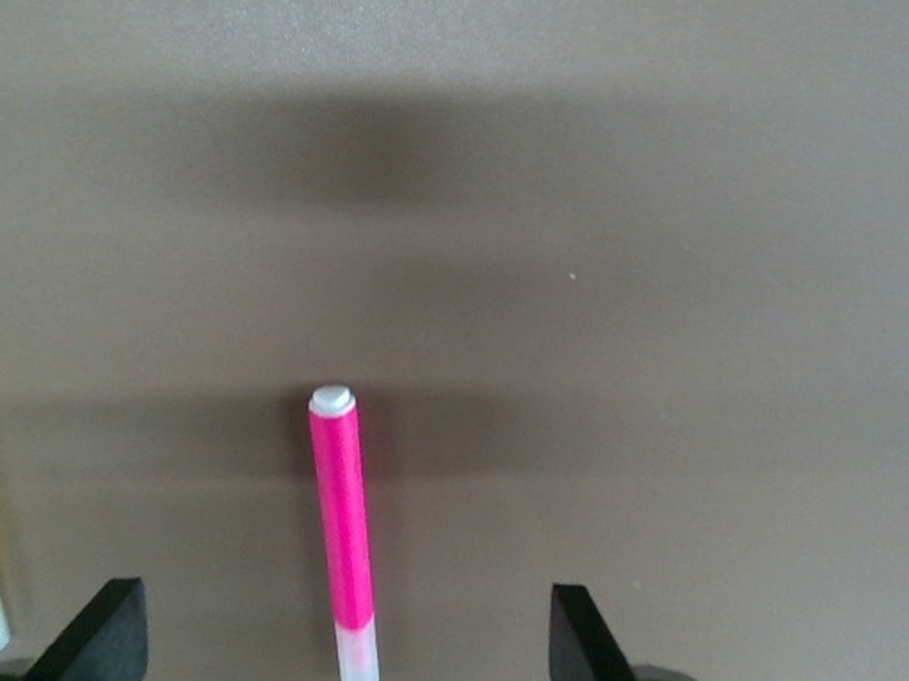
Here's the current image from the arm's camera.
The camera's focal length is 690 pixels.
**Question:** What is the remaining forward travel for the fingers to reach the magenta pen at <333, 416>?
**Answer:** Something like 6.8 cm.

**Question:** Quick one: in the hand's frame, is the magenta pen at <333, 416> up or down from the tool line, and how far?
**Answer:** It's 2.9 cm up.

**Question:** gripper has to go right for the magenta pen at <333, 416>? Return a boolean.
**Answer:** false

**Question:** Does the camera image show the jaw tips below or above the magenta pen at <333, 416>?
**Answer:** The jaw tips appear below the magenta pen at <333, 416> in the camera image.

